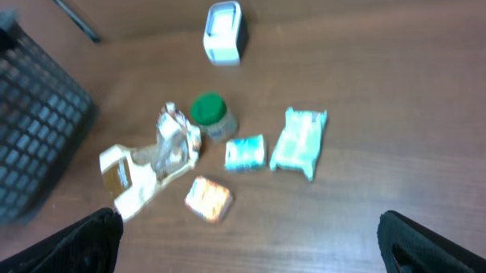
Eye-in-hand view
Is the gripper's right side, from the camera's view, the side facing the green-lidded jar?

No

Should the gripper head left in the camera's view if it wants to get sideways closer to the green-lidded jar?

Yes

